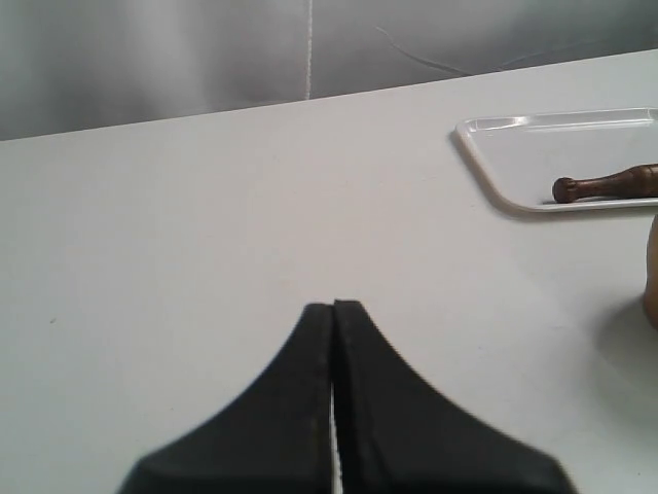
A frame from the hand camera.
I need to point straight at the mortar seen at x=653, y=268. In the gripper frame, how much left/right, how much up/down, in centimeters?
right by 19.7, then down by 6.3
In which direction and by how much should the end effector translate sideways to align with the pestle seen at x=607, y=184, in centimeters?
right by 22.4
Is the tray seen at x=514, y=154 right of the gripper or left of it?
right
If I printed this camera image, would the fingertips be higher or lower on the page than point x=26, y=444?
higher
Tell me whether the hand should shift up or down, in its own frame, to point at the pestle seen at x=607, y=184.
down
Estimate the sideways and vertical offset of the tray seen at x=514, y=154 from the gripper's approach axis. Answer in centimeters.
right by 17.6, then down by 3.6
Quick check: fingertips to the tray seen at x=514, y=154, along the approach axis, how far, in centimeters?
37.5
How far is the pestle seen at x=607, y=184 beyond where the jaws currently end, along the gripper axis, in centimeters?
29.6
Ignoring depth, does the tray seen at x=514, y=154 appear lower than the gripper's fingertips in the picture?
no
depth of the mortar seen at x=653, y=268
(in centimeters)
31.2
